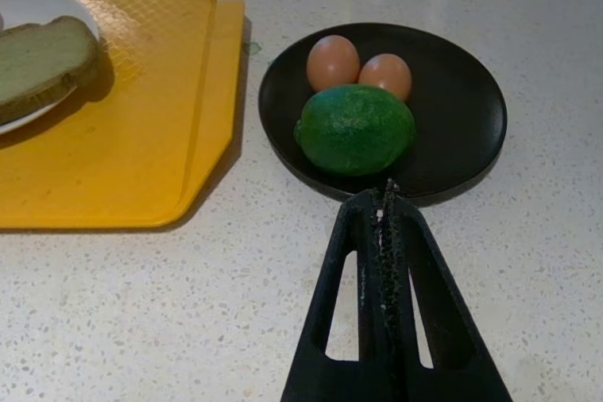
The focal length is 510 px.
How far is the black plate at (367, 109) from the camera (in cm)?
41.3
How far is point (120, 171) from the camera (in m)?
0.39
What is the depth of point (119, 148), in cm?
39.9
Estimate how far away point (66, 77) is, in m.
0.39
